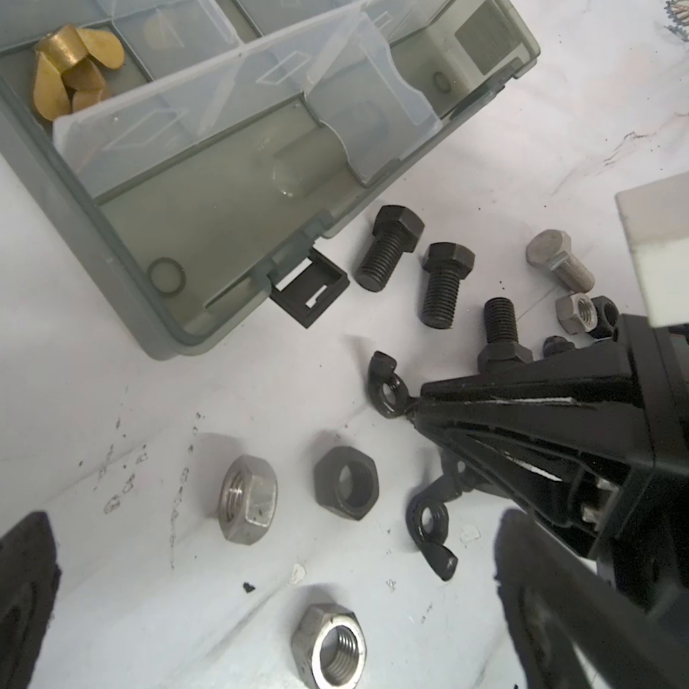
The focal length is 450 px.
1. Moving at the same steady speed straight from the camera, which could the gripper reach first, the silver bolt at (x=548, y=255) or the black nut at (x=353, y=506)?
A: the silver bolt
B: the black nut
B: the black nut
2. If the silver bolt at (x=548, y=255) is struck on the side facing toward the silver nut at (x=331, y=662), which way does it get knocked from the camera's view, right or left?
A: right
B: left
A: right
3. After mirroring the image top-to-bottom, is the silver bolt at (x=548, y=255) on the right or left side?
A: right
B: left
A: right
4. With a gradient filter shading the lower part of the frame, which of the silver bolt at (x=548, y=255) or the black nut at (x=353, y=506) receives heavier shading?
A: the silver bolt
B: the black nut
B: the black nut
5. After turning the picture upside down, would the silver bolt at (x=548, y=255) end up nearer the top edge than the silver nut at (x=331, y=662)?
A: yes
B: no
B: no
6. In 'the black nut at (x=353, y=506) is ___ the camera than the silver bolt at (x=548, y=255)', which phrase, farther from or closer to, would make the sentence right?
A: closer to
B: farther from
A: closer to
